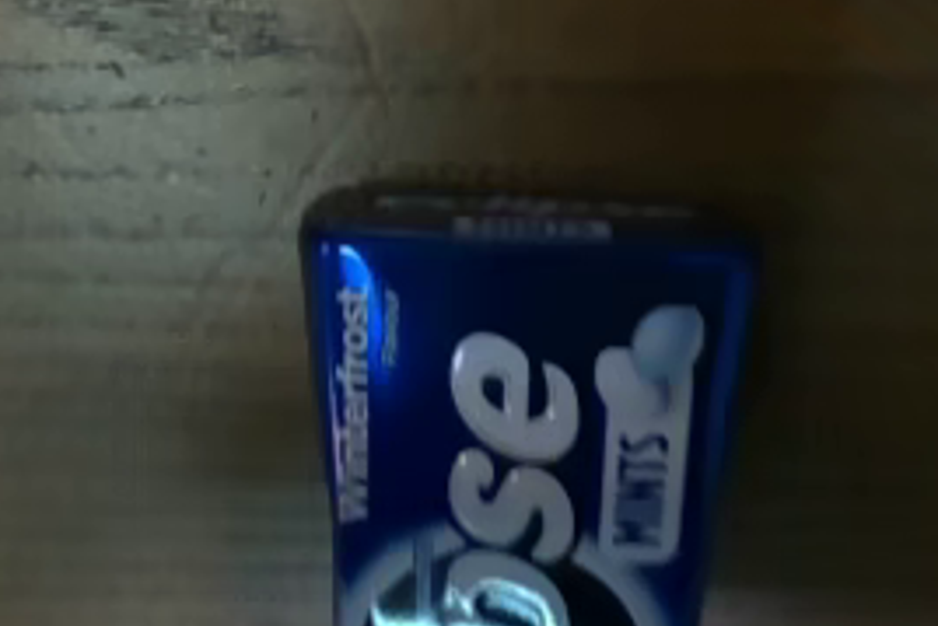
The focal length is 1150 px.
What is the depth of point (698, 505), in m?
0.10
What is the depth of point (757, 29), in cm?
10.9
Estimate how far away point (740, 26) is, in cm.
10.9
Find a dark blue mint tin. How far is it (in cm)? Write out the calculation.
Location: (530, 323)
Edges: (336, 560), (703, 581)
Span in the image = √((703 - 336)² + (581 - 560)²) = 368 px
Actual span ≈ 3.2 cm
Depth = focal length × actual span / span in the image = 1150 × 3.2 / 368 = 10.0 cm
